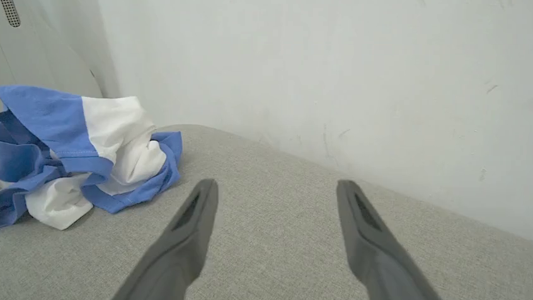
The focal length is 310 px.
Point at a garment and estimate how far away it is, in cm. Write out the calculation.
Location: (77, 150)
Endpoints: (77, 218), (81, 96)
Size in the image = √((81 − 77)² + (218 − 96)²) = 122 px
Real size ≈ 14.1 cm
Distance from the camera = focal length × real size ÷ size in the image = 310 × 14.1 ÷ 122 = 35.8 cm
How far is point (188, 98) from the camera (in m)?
0.803
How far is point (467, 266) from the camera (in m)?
0.289
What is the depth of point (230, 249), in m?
0.293
